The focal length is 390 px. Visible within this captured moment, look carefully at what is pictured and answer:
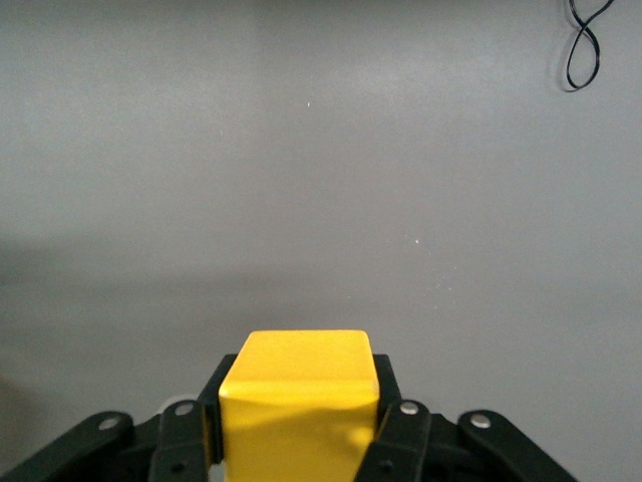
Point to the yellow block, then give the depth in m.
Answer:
(299, 402), 0.119 m

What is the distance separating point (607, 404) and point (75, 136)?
0.866 meters

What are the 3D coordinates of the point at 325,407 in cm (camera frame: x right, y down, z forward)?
(0.1, 5.0, 11.9)

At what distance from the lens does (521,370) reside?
1.902 feet

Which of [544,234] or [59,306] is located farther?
[59,306]

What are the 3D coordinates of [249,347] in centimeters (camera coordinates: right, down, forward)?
(-2.8, 4.0, 14.8)

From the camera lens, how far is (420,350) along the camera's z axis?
1.893 ft

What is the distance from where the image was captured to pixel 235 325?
1.889 feet

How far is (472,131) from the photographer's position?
504 millimetres

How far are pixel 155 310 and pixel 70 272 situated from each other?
0.444 feet

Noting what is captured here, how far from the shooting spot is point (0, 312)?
58.2cm

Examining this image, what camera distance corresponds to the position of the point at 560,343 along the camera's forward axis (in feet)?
1.864

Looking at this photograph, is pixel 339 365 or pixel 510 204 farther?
pixel 510 204

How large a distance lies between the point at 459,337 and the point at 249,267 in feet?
1.066

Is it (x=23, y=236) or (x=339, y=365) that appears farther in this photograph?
(x=23, y=236)

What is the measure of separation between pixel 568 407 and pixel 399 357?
275mm

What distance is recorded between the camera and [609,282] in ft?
1.788

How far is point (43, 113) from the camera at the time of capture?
1.687 feet
